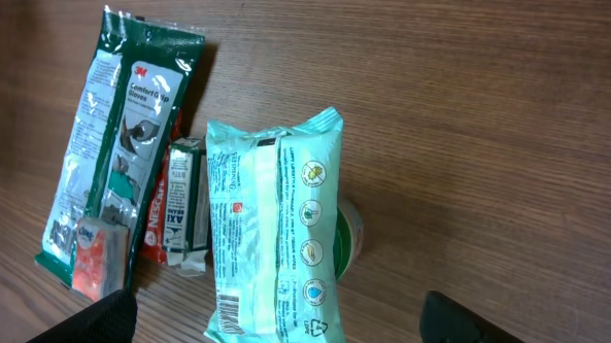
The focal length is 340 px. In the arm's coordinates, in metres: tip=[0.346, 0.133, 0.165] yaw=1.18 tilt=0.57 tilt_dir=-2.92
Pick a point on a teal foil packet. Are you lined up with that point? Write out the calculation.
Teal foil packet: pixel (273, 165)
Going straight down, the gripper lands at: (331, 259)
Offset right in the image ≈ -0.028 m
Offset up in the image ≈ 0.046 m
Image right, in the arm's axes = (cos(yaw), sin(yaw)) = (cos(1.18), sin(1.18)) = (0.381, 0.925)
Image up, in the arm's axes = (-sin(yaw), cos(yaw)) = (-0.925, 0.381)
Move = offset right × image right + offset up × image up = -0.028 × (0.381, 0.925) + 0.046 × (-0.925, 0.381) = (-0.053, -0.008) m
Target = tip + move = (0.346, 0.133) + (-0.053, -0.008) = (0.293, 0.125) m
Length of the move = √((-0.053)² + (-0.008)²) = 0.054 m
Lined up (within 0.02 m)? 0.054 ≥ 0.02, so no
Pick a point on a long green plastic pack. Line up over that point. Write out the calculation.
Long green plastic pack: pixel (147, 52)
Going straight down, the gripper lands at: (331, 259)
Offset right in the image ≈ -0.197 m
Offset up in the image ≈ 0.170 m
Image right, in the arm's axes = (cos(yaw), sin(yaw)) = (cos(1.18), sin(1.18)) = (0.381, 0.925)
Image up, in the arm's axes = (-sin(yaw), cos(yaw)) = (-0.925, 0.381)
Move = offset right × image right + offset up × image up = -0.197 × (0.381, 0.925) + 0.170 × (-0.925, 0.381) = (-0.232, -0.117) m
Target = tip + move = (0.346, 0.133) + (-0.232, -0.117) = (0.114, 0.016) m
Length of the move = √((-0.232)² + (-0.117)²) = 0.260 m
Lined up already (within 0.02 m)? 0.260 ≥ 0.02, so no
